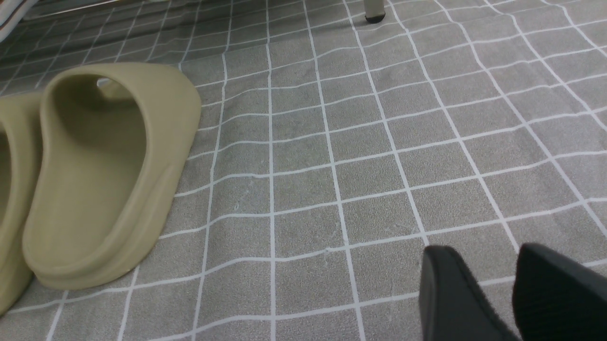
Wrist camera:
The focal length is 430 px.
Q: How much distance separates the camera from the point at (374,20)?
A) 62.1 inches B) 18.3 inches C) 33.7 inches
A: B
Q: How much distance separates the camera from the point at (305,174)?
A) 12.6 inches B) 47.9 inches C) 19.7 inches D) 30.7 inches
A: A
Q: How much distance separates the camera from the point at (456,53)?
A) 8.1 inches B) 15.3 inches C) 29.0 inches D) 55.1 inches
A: B
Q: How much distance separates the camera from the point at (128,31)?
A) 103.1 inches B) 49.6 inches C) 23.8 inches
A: C
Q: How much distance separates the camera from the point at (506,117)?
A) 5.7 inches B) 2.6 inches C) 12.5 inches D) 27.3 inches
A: C
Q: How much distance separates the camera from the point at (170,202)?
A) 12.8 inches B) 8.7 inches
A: A
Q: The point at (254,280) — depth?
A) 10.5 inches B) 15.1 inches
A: A
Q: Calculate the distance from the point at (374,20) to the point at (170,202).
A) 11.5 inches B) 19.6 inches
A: A
